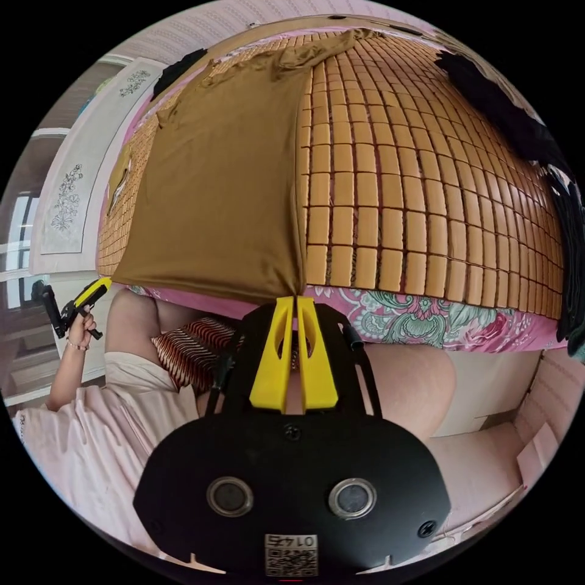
- pixel (255, 437) distance to camera (centimetres): 4.2
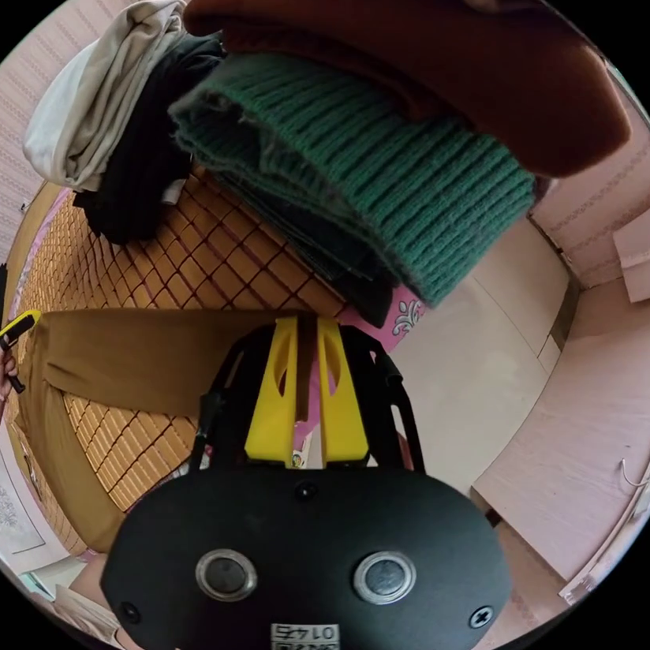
- pixel (466, 181) distance to camera (centimetres): 8.0
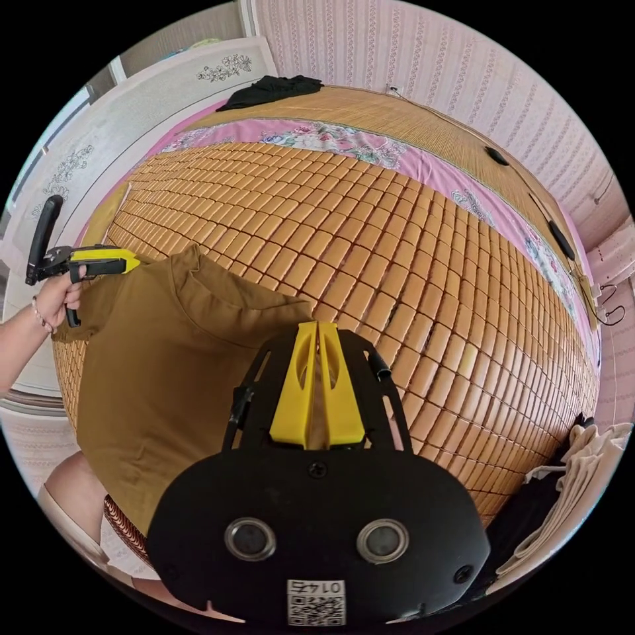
- pixel (268, 458) distance to camera (centimetres): 4.6
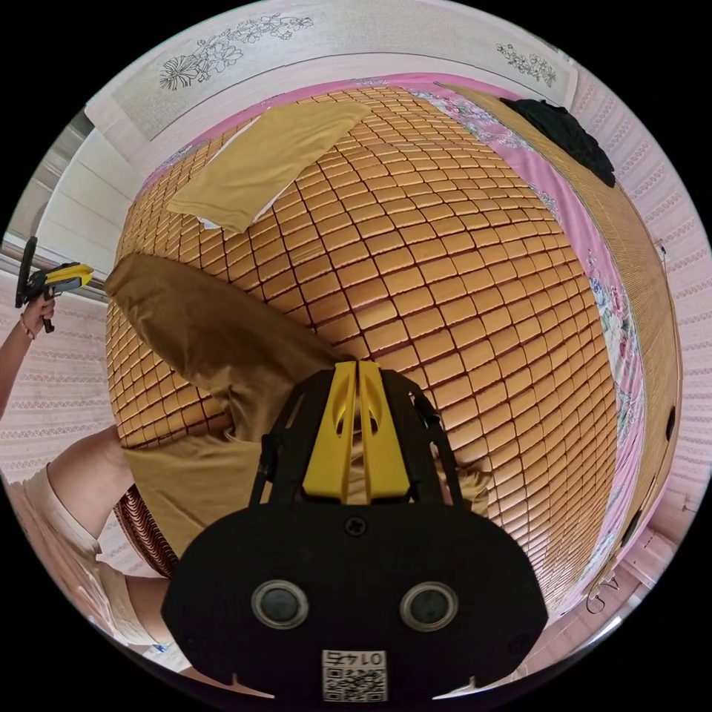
- pixel (406, 205) distance to camera (centimetres): 18.2
